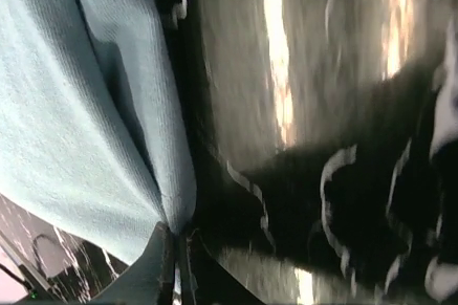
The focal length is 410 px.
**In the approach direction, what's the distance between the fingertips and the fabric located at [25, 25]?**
3.1 cm.

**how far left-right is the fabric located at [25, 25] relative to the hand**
4.5 cm left.

